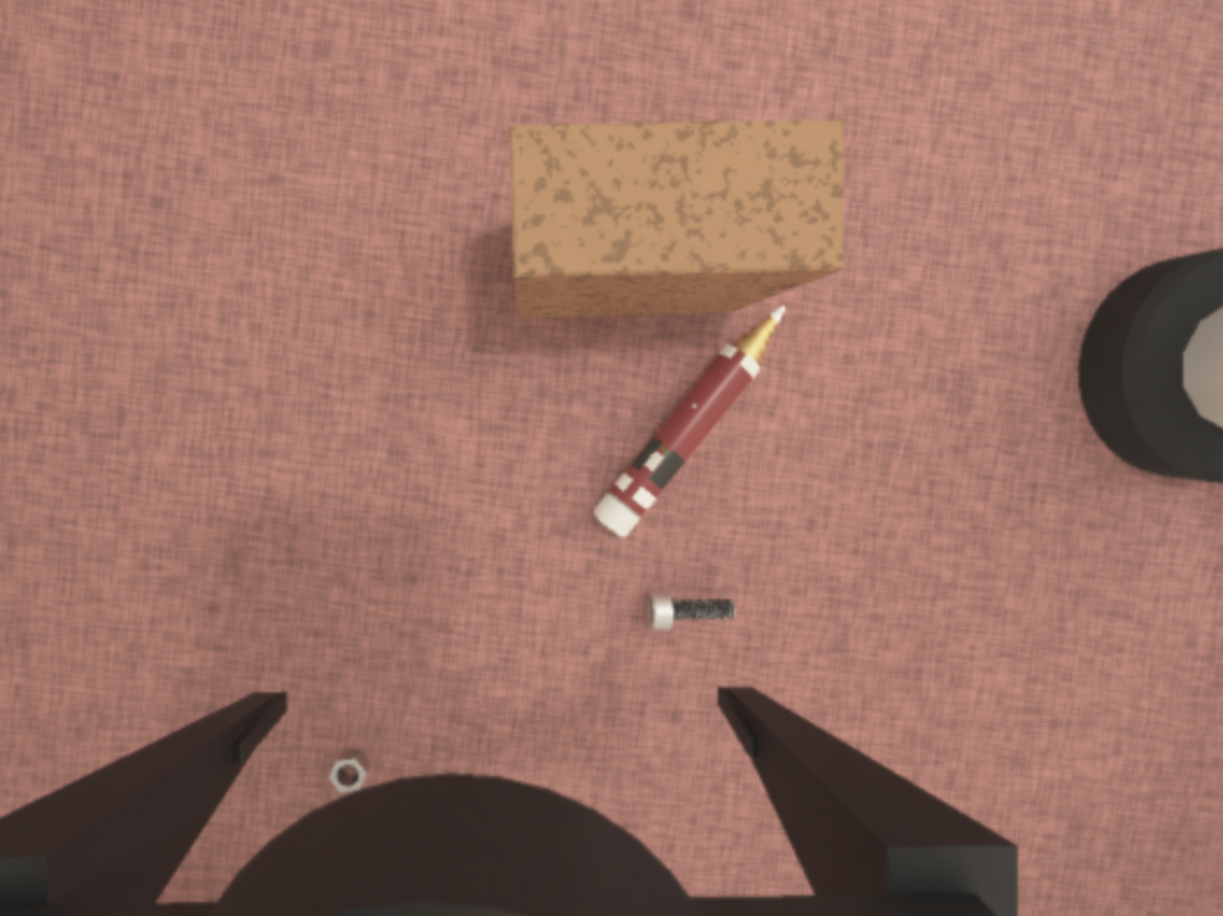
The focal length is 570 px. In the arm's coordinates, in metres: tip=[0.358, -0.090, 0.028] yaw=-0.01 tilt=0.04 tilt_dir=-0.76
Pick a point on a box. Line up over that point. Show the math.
Box: at (672, 215)
Where the gripper would land: (511, 572)
Offset right in the image ~ 0.044 m
Offset up in the image ~ 0.116 m
Image right, in the arm's axes = (cos(yaw), sin(yaw)) = (cos(-0.01), sin(-0.01)) = (1.000, -0.010)
Image up, in the arm's axes = (-sin(yaw), cos(yaw)) = (0.010, 1.000)
Move = offset right * image right + offset up * image up = 0.044 * (1.000, -0.010) + 0.116 * (0.010, 1.000) = (0.045, 0.116) m
Target = tip + move = (0.358, -0.090) + (0.045, 0.116) = (0.403, 0.026) m
Distance to move = sqrt(0.045**2 + 0.116**2) = 0.124 m
Lined up before the move (within 0.02 m)? 0.124 >= 0.02, so no
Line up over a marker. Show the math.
Marker: at (686, 427)
Where the gripper would land: (511, 572)
Offset right in the image ~ 0.066 m
Offset up in the image ~ 0.059 m
Image right, in the arm's axes = (cos(yaw), sin(yaw)) = (cos(-0.01), sin(-0.01)) = (1.000, -0.010)
Image up, in the arm's axes = (-sin(yaw), cos(yaw)) = (0.010, 1.000)
Move = offset right * image right + offset up * image up = 0.066 * (1.000, -0.010) + 0.059 * (0.010, 1.000) = (0.067, 0.058) m
Target = tip + move = (0.358, -0.090) + (0.067, 0.058) = (0.425, -0.032) m
Distance to move = sqrt(0.067**2 + 0.058**2) = 0.089 m
Lined up before the move (within 0.02 m)? 0.089 >= 0.02, so no
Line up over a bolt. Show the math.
Bolt: at (683, 607)
Where the gripper would land: (511, 572)
Offset right in the image ~ 0.067 m
Offset up in the image ~ -0.011 m
Image right, in the arm's axes = (cos(yaw), sin(yaw)) = (cos(-0.01), sin(-0.01)) = (1.000, -0.010)
Image up, in the arm's axes = (-sin(yaw), cos(yaw)) = (0.010, 1.000)
Move = offset right * image right + offset up * image up = 0.067 * (1.000, -0.010) + (-0.011) * (0.010, 1.000) = (0.067, -0.012) m
Target = tip + move = (0.358, -0.090) + (0.067, -0.012) = (0.425, -0.102) m
Distance to move = sqrt(0.067**2 + (-0.012)**2) = 0.068 m
Lined up before the move (within 0.02 m)? 0.068 >= 0.02, so no
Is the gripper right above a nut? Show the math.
Nut: at (350, 779)
Where the gripper would land: (511, 572)
Offset right in the image ~ -0.066 m
Offset up in the image ~ -0.082 m
Image right, in the arm's axes = (cos(yaw), sin(yaw)) = (cos(-0.01), sin(-0.01)) = (1.000, -0.010)
Image up, in the arm's axes = (-sin(yaw), cos(yaw)) = (0.010, 1.000)
Move = offset right * image right + offset up * image up = -0.066 * (1.000, -0.010) + (-0.082) * (0.010, 1.000) = (-0.067, -0.081) m
Target = tip + move = (0.358, -0.090) + (-0.067, -0.081) = (0.291, -0.171) m
Distance to move = sqrt((-0.067)**2 + (-0.081)**2) = 0.105 m
Lined up (within 0.02 m)? 0.105 >= 0.02, so no
